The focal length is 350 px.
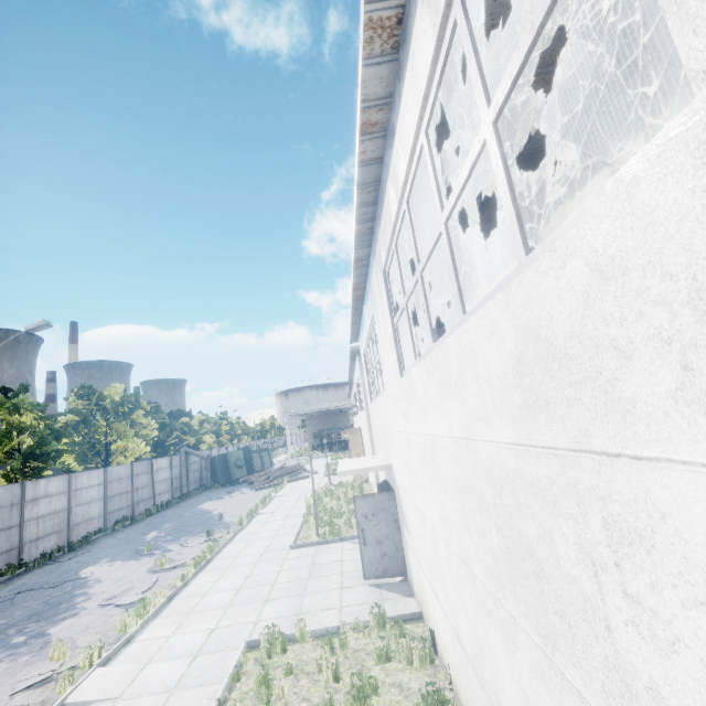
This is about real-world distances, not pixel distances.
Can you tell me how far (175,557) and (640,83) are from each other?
1893cm

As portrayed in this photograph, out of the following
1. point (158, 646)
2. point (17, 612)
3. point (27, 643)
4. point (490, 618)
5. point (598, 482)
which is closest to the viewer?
point (598, 482)

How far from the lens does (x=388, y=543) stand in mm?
9594

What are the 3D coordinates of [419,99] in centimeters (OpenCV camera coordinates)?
(62, -236, 329)

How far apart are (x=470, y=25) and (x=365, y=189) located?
3577 mm

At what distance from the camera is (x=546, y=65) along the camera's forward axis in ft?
14.3

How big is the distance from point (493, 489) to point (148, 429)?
1303 inches

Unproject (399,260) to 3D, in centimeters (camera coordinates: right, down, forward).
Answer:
(74, -145, 556)

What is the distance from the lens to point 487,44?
3.91 m

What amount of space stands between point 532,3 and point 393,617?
9.41 metres

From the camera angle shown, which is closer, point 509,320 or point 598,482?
point 598,482

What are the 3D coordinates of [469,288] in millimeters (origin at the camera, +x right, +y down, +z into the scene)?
(4193, -2325, 12719)

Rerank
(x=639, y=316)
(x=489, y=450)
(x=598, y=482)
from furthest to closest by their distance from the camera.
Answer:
(x=489, y=450) > (x=598, y=482) > (x=639, y=316)

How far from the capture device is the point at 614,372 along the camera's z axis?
1394 millimetres

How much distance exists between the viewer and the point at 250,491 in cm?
2942

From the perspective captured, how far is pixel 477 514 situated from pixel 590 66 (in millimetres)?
5664

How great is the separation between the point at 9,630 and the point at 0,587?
18.4ft

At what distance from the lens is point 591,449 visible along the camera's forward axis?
1586mm

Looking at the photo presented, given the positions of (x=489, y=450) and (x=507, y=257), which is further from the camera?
(x=507, y=257)

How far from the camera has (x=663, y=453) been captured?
1226mm

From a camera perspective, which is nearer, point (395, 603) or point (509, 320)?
point (509, 320)

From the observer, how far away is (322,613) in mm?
8305

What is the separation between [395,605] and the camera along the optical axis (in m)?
8.23
